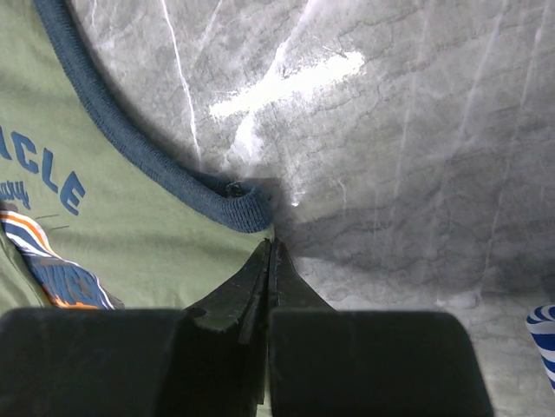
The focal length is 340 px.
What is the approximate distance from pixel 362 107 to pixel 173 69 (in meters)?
0.080

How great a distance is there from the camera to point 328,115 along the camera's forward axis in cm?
12.1

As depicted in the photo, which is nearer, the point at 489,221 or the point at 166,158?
the point at 489,221

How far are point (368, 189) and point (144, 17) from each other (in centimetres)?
11.3

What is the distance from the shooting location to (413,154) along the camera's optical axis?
114 millimetres

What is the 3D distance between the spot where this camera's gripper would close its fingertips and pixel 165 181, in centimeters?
6.2

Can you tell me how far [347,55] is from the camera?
0.361ft

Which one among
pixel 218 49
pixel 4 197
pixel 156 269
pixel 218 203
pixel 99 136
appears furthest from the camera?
pixel 4 197

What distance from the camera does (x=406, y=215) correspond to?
0.124 meters

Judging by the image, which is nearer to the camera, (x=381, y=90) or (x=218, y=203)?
(x=381, y=90)

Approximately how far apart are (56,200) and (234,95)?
156 millimetres

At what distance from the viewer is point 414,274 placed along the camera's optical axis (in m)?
0.132

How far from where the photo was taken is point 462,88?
3.93 inches

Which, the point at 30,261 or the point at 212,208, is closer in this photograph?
the point at 212,208

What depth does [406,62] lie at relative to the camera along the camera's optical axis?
10.4cm

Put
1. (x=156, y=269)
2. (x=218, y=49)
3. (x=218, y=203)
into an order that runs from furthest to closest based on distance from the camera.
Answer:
(x=156, y=269) → (x=218, y=203) → (x=218, y=49)

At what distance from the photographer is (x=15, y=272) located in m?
0.274

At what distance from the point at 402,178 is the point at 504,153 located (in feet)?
0.101

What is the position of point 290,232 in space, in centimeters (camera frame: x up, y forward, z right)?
(-1.1, 15.0, 0.3)

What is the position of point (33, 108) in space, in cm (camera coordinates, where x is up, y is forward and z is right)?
(5.6, 19.1, -14.2)

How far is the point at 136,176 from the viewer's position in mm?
180

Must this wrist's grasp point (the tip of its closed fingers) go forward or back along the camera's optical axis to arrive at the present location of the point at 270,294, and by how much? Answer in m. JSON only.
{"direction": "back", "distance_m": 0.060}

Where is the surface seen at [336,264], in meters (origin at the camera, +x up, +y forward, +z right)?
(-0.025, 0.146, 0.022)

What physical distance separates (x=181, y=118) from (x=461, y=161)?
113 mm

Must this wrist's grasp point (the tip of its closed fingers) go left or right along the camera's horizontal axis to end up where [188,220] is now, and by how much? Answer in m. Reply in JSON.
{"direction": "left", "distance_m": 0.044}

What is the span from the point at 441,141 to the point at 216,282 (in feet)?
0.431

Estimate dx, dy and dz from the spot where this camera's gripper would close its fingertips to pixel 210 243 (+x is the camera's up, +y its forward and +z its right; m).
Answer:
(0.000, 0.026, -0.033)
